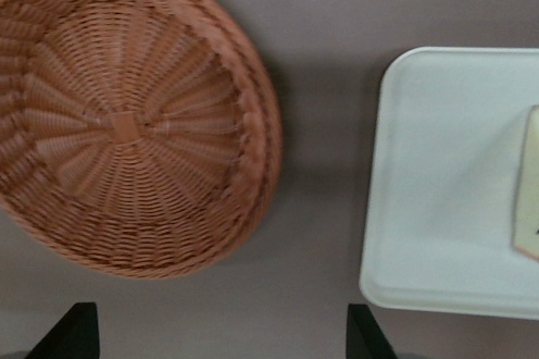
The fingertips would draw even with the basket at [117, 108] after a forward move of 248 millimetres.
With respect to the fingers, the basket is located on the left.
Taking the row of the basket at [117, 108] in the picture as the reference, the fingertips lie below it.
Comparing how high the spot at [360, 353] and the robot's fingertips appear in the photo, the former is lower.
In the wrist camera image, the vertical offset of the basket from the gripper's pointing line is 73 millimetres up.
